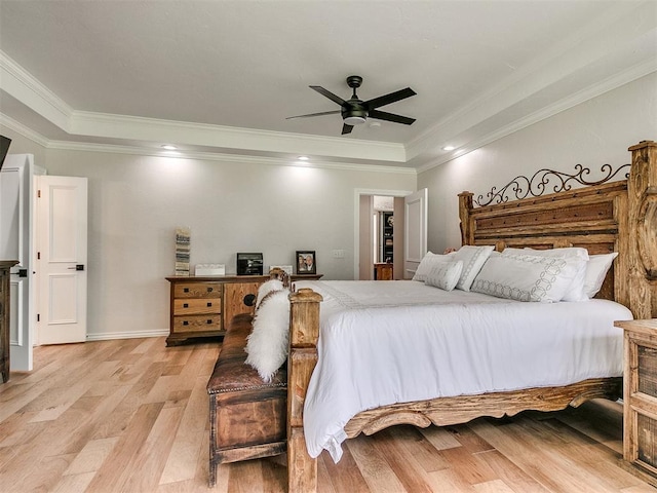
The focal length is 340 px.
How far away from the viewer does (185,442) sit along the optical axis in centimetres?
198

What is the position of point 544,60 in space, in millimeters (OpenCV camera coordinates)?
(1678, -1447, 2605)

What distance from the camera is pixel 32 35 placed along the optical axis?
2.39 meters

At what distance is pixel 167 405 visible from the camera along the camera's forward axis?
2.44 m

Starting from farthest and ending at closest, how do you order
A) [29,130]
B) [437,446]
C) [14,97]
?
[29,130]
[14,97]
[437,446]

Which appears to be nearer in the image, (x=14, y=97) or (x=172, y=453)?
(x=172, y=453)

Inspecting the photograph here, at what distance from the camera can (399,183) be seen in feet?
17.3

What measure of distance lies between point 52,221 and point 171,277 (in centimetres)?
150

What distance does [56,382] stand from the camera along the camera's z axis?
282cm

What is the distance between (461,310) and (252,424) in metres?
1.26

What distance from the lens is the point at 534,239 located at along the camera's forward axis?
116 inches

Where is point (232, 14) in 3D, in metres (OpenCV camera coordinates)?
(-0.62, -1.50, 2.17)

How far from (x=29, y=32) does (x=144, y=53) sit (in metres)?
0.71

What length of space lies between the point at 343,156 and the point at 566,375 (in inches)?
139

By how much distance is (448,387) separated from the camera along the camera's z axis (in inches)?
69.6

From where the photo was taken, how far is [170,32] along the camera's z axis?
236 centimetres

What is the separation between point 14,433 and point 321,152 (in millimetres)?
3922

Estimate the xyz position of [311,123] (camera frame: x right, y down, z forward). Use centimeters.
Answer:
(-20, -146, 400)

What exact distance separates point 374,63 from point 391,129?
1.56 m

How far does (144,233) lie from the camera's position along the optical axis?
432cm

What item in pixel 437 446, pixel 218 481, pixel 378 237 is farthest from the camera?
pixel 378 237

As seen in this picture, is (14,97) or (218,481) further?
(14,97)

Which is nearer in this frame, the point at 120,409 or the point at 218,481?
the point at 218,481
